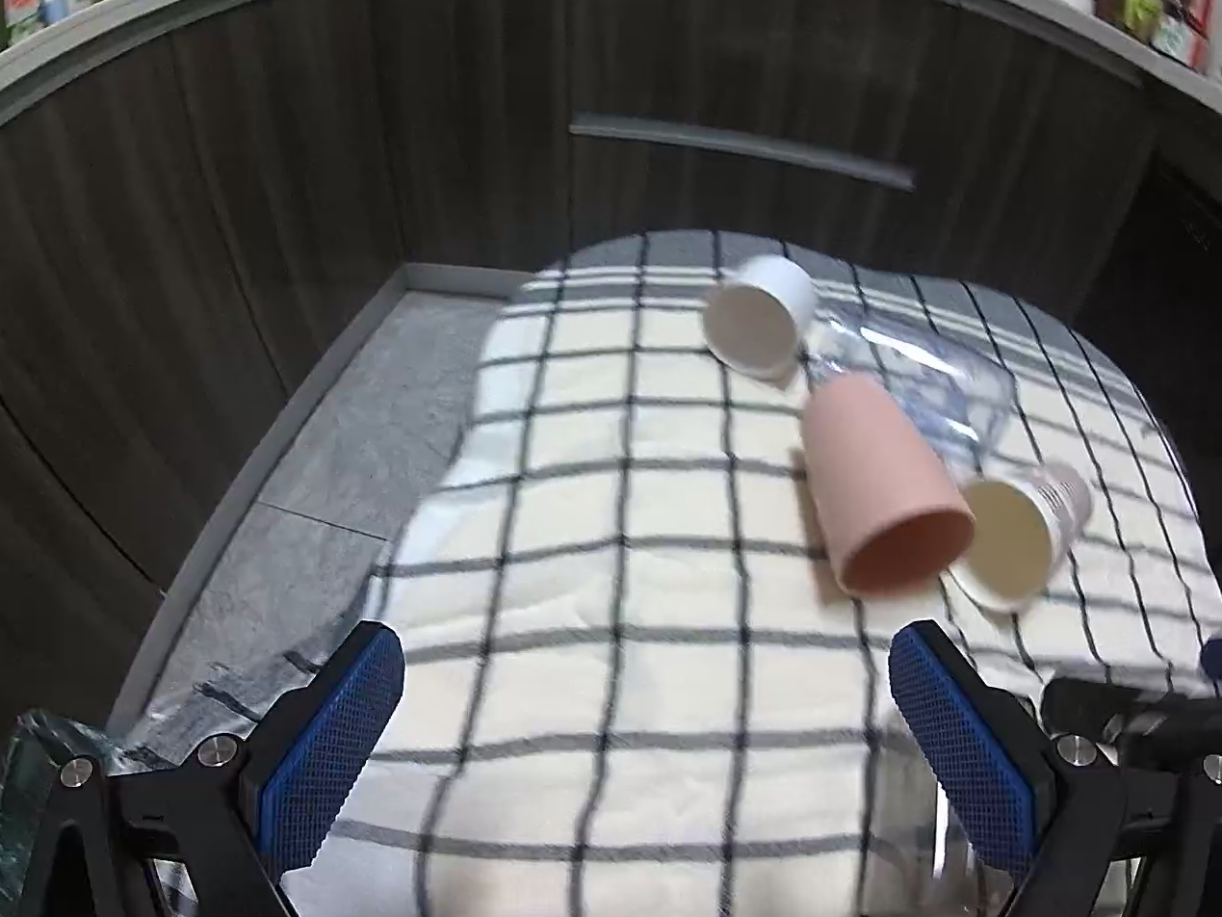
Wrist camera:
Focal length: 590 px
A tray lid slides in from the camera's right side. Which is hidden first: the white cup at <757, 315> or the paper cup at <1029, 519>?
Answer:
the paper cup
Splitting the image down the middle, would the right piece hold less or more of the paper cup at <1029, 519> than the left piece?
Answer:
more
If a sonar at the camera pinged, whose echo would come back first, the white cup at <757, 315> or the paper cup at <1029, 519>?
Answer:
the paper cup
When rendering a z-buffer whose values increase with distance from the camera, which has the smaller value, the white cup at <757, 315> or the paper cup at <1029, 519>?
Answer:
the paper cup
